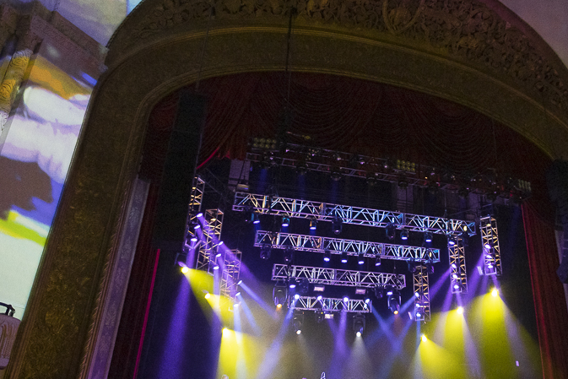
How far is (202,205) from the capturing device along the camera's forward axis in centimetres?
1145

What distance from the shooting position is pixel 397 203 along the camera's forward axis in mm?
12062

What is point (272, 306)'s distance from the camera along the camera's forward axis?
1617cm

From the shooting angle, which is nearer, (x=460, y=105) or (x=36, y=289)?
(x=36, y=289)

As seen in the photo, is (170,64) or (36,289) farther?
(170,64)

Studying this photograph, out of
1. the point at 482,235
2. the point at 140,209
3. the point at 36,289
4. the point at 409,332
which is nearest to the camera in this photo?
the point at 36,289

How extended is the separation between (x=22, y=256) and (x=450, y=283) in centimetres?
1297

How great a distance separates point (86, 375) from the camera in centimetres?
667

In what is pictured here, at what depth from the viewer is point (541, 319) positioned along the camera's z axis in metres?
8.79

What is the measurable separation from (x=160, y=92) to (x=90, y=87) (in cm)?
111

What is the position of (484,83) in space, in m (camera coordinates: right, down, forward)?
(4.59, -2.42, 9.64)

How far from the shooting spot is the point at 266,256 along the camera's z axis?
13.5 meters

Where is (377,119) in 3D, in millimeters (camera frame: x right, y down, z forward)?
(1964, -1446, 9114)

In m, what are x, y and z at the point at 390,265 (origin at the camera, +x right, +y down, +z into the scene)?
(3.72, 2.62, 15.24)

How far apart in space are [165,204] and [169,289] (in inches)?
250

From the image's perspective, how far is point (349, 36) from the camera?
9.27m

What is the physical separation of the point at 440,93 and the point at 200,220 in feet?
21.4

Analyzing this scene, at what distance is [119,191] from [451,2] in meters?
7.10

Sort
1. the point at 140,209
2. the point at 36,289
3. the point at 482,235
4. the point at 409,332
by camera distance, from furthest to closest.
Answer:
the point at 409,332 → the point at 482,235 → the point at 140,209 → the point at 36,289

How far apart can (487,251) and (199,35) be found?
9349mm

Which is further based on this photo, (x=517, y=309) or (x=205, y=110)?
(x=517, y=309)

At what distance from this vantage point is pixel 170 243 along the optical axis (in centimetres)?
578

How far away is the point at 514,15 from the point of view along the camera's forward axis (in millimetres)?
8528
